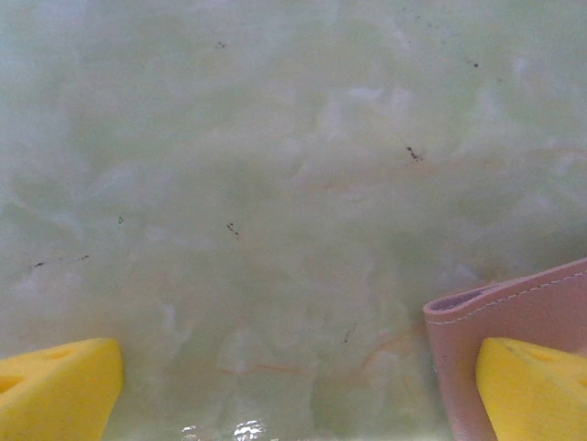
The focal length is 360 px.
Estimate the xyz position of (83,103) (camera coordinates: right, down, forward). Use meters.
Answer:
(-0.054, -0.030, 0.092)

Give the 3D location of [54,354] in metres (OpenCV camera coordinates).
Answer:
(-0.054, 0.030, 0.080)

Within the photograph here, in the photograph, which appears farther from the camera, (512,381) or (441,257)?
(441,257)

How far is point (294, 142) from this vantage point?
96 millimetres

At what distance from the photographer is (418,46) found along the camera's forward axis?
98 mm

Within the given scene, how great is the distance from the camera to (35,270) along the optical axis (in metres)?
0.092

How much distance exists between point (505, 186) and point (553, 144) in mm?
18

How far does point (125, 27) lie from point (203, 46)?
2.0 cm

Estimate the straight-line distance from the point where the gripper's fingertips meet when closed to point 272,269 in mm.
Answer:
18

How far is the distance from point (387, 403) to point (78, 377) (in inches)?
3.07

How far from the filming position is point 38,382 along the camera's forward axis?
0.219 ft

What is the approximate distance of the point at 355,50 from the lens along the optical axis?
97 millimetres

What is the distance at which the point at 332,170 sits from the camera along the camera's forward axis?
0.097m

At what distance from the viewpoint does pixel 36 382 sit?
0.067m

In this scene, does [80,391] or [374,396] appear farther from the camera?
[374,396]

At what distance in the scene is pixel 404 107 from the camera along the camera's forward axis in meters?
0.098

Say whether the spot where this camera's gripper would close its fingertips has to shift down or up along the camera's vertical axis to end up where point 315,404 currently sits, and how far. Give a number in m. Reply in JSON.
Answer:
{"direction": "down", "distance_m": 0.021}

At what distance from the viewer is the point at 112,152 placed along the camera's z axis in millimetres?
93

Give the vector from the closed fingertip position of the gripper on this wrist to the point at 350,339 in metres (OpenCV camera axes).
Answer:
(0.015, 0.003, 0.003)

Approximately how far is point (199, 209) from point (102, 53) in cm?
4.7

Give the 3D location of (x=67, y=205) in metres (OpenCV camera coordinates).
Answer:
(-0.059, -0.004, 0.093)

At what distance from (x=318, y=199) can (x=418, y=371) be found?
5.5cm

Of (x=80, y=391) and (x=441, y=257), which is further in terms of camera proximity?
(x=441, y=257)

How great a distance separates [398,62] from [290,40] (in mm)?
30

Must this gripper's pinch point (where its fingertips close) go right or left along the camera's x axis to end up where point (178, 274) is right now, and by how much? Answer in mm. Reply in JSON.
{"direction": "left", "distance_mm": 31}
